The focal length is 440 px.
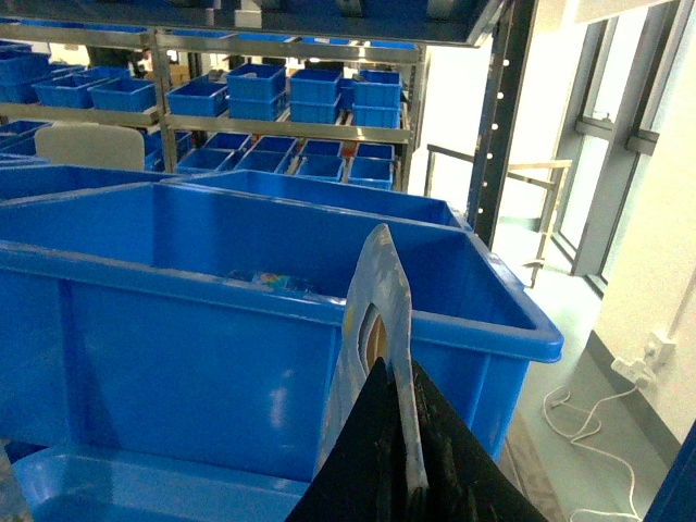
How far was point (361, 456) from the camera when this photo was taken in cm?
6.7

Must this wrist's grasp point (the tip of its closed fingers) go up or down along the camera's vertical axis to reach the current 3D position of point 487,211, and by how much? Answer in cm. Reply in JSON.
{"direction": "up", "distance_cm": 12.5}

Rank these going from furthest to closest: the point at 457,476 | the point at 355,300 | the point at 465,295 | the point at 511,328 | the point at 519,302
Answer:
the point at 465,295
the point at 519,302
the point at 511,328
the point at 355,300
the point at 457,476

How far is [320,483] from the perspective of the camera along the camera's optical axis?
0.063 meters

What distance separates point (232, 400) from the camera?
11.99 inches

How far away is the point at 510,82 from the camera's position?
0.665 metres

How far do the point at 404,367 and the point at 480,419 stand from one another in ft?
0.766

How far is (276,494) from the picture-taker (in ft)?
1.009

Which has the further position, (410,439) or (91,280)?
(91,280)

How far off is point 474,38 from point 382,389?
0.804 m

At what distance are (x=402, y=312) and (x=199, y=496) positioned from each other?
294 mm

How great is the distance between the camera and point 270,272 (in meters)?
0.638

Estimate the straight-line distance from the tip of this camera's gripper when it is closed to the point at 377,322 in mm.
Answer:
19

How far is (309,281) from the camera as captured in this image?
63.5cm

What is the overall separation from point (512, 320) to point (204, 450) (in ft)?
0.817

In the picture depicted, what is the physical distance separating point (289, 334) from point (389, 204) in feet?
2.096

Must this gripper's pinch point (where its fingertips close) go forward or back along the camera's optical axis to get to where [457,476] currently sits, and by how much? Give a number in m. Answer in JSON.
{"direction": "back", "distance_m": 0.036}

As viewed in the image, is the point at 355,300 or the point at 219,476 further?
the point at 219,476

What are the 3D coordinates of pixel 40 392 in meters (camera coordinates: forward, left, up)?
(0.322, 0.234, -0.090)

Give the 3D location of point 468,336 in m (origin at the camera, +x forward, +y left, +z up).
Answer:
(0.267, -0.069, -0.040)

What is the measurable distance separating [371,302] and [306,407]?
0.191 meters

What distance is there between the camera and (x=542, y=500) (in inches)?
14.02

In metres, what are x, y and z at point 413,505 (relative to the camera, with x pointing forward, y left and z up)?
(0.067, -0.009, -0.036)

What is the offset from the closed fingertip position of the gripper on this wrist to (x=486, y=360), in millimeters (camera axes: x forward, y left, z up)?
(174, -74, -34)

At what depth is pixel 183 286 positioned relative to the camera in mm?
275

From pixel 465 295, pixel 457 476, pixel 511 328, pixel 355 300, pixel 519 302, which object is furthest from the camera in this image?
pixel 465 295

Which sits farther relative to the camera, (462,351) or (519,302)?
(519,302)
